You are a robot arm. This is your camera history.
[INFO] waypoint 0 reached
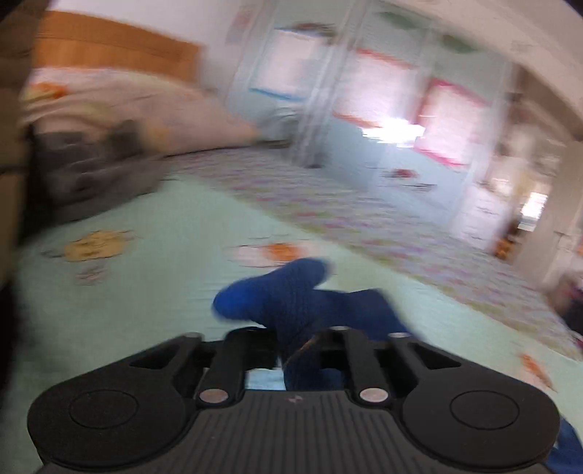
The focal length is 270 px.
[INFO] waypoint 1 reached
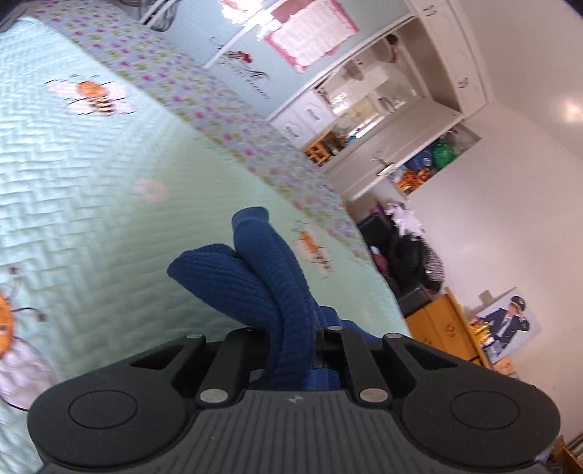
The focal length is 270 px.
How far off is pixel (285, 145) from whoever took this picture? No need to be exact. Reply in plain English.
Estimated at 122 cm.
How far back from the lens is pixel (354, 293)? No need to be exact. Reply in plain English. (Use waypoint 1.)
It's about 71 cm away.
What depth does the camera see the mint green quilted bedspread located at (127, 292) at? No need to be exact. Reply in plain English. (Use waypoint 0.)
28 cm from the camera.
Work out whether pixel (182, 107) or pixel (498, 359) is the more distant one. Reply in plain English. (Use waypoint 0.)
That's pixel (182, 107).
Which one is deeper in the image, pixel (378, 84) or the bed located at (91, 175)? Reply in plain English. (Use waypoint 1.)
The farther one is pixel (378, 84).
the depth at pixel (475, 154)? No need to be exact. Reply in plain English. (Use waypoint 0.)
165 cm.
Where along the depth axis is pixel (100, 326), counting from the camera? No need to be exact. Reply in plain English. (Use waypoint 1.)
It's roughly 17 cm from the lens.
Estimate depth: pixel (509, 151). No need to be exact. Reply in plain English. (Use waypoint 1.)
About 183 cm from the camera.
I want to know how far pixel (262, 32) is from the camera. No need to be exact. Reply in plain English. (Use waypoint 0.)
Close to 172 cm.
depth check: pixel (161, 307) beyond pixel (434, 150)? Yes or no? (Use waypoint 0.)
no
